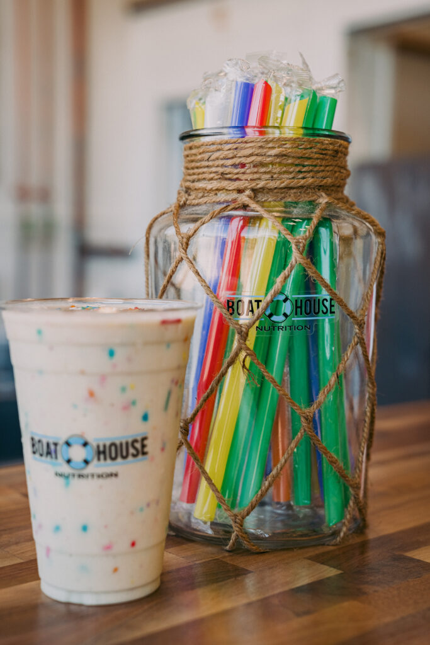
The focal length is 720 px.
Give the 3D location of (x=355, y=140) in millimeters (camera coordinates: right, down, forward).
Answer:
(563, -728, 2898)

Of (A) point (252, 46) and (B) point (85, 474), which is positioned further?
(A) point (252, 46)

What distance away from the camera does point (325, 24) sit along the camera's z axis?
2.97 meters

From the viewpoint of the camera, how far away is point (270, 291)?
1.71ft

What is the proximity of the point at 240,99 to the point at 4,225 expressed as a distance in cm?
327

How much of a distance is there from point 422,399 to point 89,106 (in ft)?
8.08

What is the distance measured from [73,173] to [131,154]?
329mm

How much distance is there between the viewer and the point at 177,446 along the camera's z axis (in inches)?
18.3

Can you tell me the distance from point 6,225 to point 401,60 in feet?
6.62

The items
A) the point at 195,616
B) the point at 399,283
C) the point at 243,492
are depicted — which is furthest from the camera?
the point at 399,283

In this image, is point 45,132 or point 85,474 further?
point 45,132

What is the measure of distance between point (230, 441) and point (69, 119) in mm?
3595

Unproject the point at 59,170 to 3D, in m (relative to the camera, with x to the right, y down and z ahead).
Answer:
(-0.82, -0.81, 3.83)

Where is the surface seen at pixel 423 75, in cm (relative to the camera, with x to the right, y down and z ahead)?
(88, -104, 305)

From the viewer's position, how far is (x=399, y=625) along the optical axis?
40 cm

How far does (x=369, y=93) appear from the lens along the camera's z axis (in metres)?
2.92

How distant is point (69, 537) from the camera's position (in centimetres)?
43

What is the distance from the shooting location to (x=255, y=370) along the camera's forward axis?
54 centimetres

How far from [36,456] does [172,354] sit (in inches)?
4.0

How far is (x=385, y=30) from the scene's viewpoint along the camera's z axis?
9.30 feet

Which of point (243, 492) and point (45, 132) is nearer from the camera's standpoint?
point (243, 492)

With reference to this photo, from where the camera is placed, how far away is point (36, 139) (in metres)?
3.72

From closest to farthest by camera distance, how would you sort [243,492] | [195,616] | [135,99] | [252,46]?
[195,616] < [243,492] < [252,46] < [135,99]
